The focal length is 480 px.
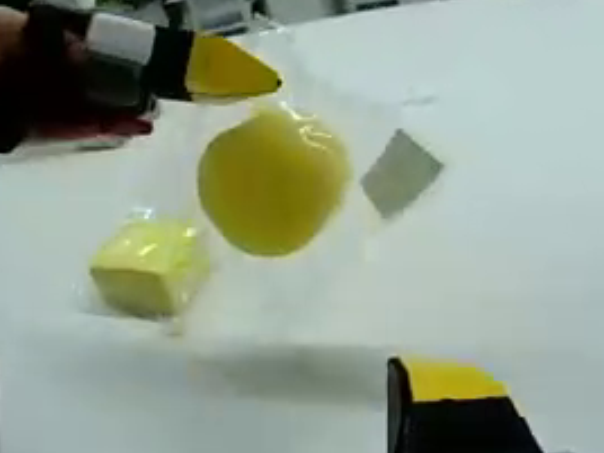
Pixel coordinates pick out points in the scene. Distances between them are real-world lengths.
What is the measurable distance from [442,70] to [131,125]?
54.0cm

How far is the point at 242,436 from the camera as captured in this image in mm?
261

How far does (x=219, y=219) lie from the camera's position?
9.74 inches

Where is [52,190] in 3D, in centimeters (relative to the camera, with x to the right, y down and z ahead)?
(-36.0, -4.7, 62.5)

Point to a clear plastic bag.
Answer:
(334, 154)

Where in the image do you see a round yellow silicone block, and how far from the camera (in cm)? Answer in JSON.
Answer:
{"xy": [271, 183], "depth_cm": 23.4}

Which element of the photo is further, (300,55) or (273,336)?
(300,55)

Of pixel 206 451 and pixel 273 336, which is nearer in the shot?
pixel 206 451

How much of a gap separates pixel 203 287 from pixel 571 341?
0.281m

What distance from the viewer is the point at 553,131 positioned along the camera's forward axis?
0.449 m

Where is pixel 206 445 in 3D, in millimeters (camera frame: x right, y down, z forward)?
(-50, 131, 259)

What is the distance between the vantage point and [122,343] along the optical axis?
1.124ft

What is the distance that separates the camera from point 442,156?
46.5 cm

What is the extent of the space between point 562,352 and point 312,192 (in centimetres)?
18.4

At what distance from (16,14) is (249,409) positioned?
0.260 meters

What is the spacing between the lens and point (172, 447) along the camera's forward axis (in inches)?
10.21

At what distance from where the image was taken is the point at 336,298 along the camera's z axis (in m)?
0.344

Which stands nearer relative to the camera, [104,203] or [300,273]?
[300,273]

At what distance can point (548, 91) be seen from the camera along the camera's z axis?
52.3 cm
